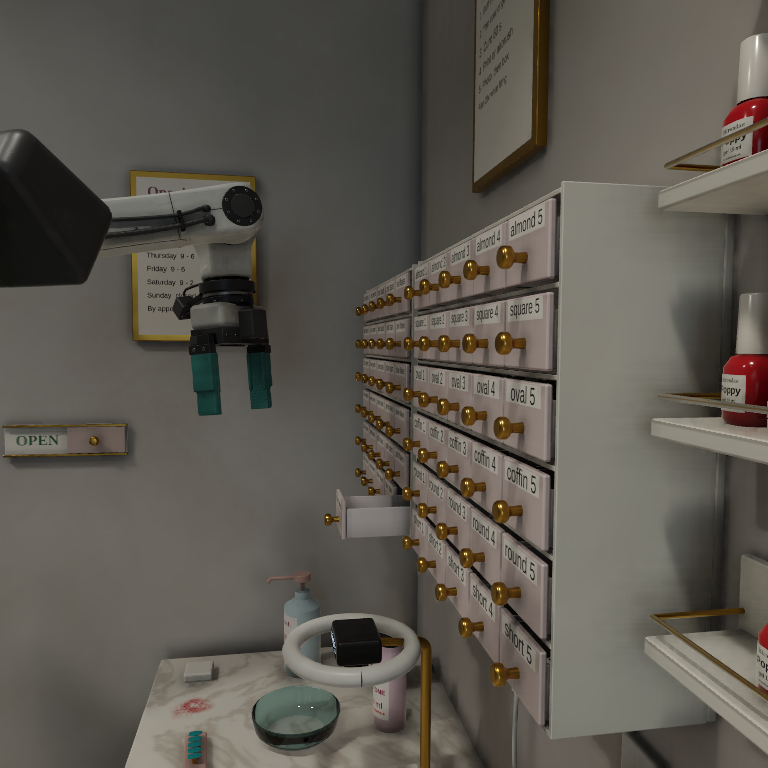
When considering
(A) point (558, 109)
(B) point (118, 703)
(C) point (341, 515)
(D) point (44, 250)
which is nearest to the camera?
(D) point (44, 250)

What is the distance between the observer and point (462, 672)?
1062mm

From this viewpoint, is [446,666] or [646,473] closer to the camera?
[646,473]

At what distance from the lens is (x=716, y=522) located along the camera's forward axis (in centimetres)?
44.7

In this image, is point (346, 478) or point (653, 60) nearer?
point (653, 60)

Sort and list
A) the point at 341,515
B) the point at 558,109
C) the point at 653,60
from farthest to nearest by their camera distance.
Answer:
the point at 341,515
the point at 558,109
the point at 653,60

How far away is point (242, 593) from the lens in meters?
1.317

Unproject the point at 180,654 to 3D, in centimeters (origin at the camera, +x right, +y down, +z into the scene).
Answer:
(-40.9, 54.4, 130.2)

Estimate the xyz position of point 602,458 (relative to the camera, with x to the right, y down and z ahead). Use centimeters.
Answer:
(14.5, 4.9, 42.9)

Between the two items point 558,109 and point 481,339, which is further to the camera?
point 558,109

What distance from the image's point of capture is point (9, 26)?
1181mm

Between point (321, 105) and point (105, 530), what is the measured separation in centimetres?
93.7

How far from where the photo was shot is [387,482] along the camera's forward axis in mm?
997

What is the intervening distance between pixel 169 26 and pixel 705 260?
3.842 ft

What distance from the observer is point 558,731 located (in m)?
0.436

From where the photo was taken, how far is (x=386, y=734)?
3.361 feet

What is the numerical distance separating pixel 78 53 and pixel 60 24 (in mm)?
58

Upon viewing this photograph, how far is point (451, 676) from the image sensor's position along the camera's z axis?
3.695 ft

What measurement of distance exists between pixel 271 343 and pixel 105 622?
0.638 metres

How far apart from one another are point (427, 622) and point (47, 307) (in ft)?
3.132

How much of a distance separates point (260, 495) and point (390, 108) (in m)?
0.826

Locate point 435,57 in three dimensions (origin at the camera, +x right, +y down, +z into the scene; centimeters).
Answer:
(9.7, -61.3, 121.6)

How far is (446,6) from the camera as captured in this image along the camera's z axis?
114.0cm
